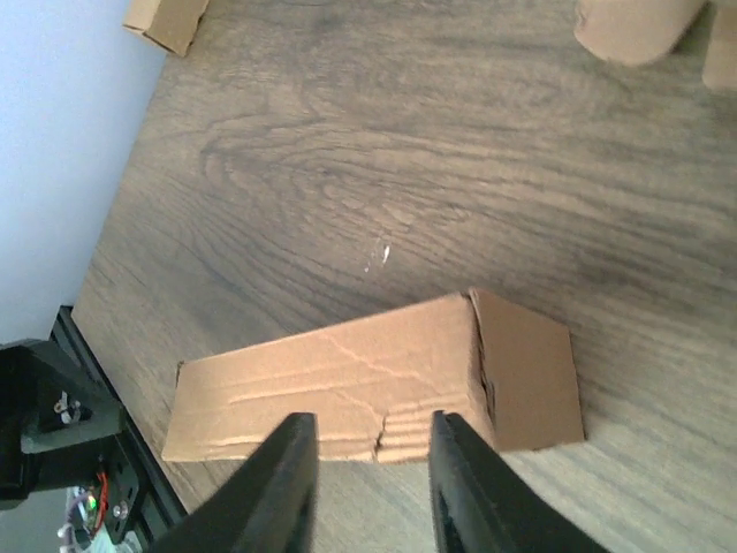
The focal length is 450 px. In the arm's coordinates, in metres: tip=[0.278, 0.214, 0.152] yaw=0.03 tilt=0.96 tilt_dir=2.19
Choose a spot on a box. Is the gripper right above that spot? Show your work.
Box: pixel (472, 354)
Spot straight below the gripper: (568, 429)
Gap right in the picture ≈ 0.001 m
Gap up in the picture ≈ 0.023 m
Picture right, in the arm's axes = (cos(yaw), sin(yaw)) = (cos(0.03), sin(0.03)) = (1.000, 0.030)
Picture up, in the arm's axes = (-sin(yaw), cos(yaw)) = (-0.030, 1.000)
Move = gap right × picture right + gap up × picture up = 0.001 × (1.000, 0.030) + 0.023 × (-0.030, 1.000) = (0.000, 0.023) m
Target = tip + move = (0.278, 0.214) + (0.000, 0.023) = (0.278, 0.237) m
Length of the move = √(0.000² + 0.023²) = 0.023 m
Lined up (within 0.02 m)? 0.023 ≥ 0.02, so no
